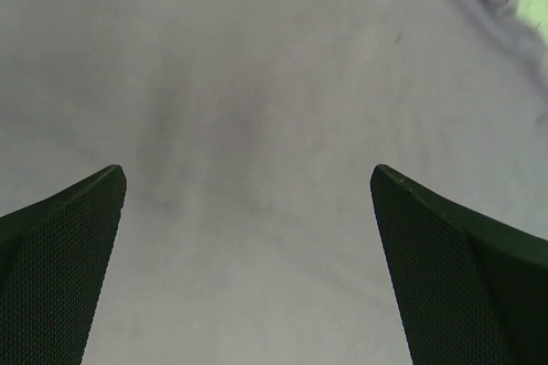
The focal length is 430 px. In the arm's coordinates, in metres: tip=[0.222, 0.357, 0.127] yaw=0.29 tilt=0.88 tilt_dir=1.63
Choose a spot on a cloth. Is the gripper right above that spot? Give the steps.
Cloth: at (224, 24)
Spot straight below the gripper: (200, 148)
Offset right in the picture ≈ 0.013 m
Offset up in the picture ≈ 0.071 m
Picture right, in the arm's axes = (cos(yaw), sin(yaw)) = (cos(0.29), sin(0.29)) = (0.958, 0.286)
Picture up, in the arm's axes = (-sin(yaw), cos(yaw)) = (-0.286, 0.958)
Move = offset right × picture right + offset up × picture up = 0.013 × (0.958, 0.286) + 0.071 × (-0.286, 0.958) = (-0.008, 0.072) m
New position = tip + move = (0.222, 0.357) + (-0.008, 0.072) = (0.214, 0.429) m
Distance to move = √((-0.008)² + 0.072²) = 0.072 m
Lined up (within 0.02 m)? 0.072 ≥ 0.02, so no
